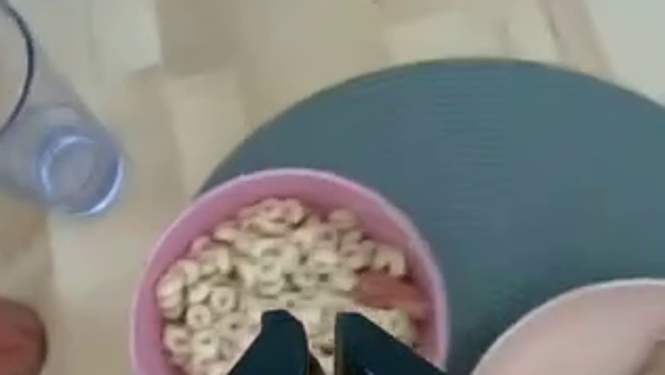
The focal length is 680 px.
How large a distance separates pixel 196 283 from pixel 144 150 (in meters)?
0.127

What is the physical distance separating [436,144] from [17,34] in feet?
0.778

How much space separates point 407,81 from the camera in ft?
1.394

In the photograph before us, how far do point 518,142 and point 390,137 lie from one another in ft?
0.239

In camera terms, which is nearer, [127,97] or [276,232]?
[276,232]

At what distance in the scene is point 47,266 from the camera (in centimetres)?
41.1

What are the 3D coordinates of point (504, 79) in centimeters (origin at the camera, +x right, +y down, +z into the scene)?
(9.9, -6.3, 42.0)

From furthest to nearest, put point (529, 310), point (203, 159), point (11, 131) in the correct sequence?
point (203, 159) → point (529, 310) → point (11, 131)

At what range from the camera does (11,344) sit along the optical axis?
0.350 meters

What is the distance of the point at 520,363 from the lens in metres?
0.363

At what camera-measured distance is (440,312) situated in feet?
1.033

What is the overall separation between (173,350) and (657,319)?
0.811 feet

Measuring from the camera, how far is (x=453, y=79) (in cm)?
42.3

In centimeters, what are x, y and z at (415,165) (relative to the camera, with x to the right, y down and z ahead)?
(4.7, -1.2, 41.0)

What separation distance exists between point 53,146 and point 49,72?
0.114 feet

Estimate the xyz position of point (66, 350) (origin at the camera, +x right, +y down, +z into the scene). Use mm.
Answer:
(-162, 99, 395)

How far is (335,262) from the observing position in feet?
1.108

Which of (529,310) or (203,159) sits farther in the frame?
(203,159)

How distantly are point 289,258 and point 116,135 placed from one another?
0.552 ft

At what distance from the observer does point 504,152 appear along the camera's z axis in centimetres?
40.8

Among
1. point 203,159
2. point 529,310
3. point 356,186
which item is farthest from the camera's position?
point 203,159

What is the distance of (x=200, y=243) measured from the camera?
34.3cm
